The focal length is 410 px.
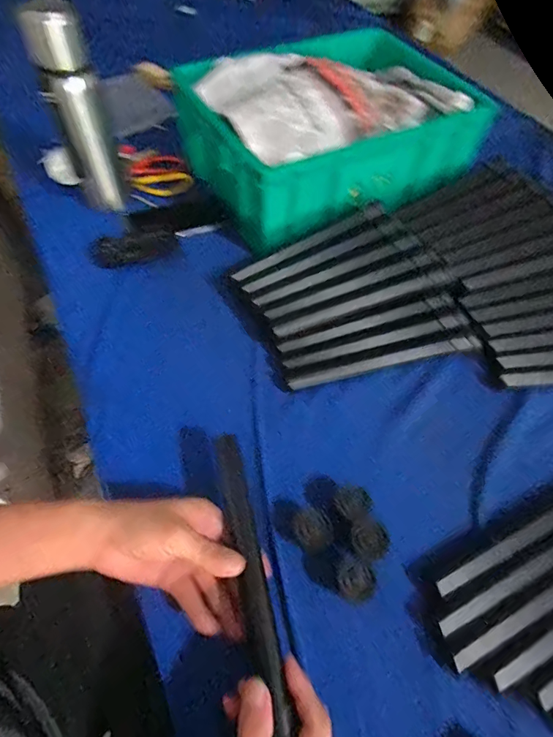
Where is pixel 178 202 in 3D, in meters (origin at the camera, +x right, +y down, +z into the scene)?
(-0.160, -0.272, 0.674)

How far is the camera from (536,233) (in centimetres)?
59.8

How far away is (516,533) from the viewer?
0.40 m

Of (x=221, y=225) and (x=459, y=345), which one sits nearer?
(x=459, y=345)

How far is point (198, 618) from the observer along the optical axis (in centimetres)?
33.8

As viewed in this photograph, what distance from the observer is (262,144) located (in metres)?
0.53

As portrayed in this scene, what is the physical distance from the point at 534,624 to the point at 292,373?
327 mm

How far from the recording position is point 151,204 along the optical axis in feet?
2.19

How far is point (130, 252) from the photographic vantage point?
0.60m

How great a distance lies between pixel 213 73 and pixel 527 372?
1.949 feet

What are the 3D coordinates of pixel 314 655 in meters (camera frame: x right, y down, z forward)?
(0.031, 0.237, 0.340)

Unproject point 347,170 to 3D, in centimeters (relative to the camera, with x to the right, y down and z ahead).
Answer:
(9.5, -26.6, 55.4)

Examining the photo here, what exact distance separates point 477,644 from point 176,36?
1579 millimetres

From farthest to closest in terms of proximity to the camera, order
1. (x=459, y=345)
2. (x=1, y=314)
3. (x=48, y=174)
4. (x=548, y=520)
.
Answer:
(x=1, y=314), (x=48, y=174), (x=459, y=345), (x=548, y=520)

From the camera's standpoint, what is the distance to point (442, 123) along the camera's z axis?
582 millimetres

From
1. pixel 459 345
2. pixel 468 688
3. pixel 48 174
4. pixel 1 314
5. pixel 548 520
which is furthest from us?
pixel 1 314

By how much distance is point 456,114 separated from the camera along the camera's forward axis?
0.58 m

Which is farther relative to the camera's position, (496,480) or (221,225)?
(221,225)

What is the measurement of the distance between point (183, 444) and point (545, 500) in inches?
14.82

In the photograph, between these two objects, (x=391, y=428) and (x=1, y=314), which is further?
(x=1, y=314)

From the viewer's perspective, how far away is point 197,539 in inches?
12.98

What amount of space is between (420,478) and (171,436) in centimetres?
27.1

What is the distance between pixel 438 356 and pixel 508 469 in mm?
151
